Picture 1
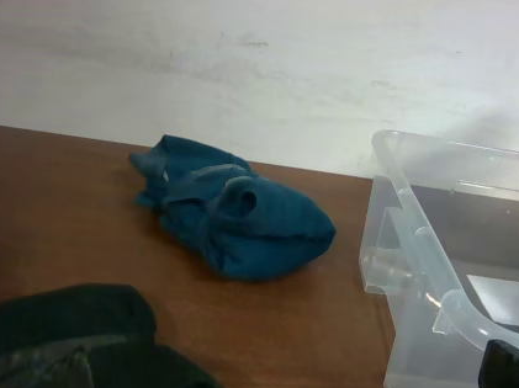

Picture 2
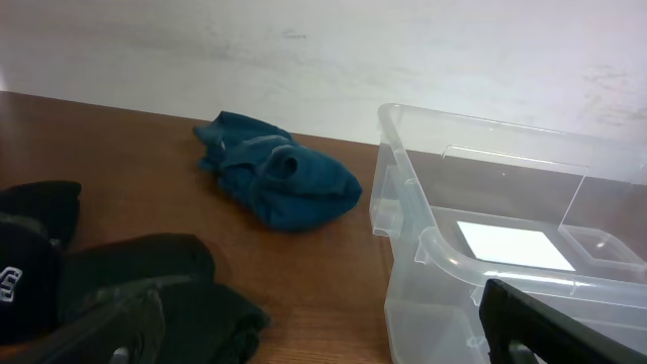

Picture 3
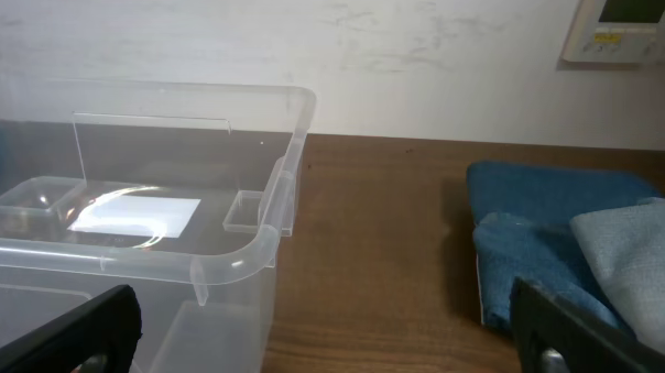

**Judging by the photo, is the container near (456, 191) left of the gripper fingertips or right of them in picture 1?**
right

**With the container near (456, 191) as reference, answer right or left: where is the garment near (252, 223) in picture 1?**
left

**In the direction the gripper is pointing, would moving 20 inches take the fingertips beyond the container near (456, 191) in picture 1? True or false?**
true

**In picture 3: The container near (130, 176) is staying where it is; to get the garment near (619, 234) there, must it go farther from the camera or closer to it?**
farther

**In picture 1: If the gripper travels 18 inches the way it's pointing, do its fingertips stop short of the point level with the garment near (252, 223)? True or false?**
false

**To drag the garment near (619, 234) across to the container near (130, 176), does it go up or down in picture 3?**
up

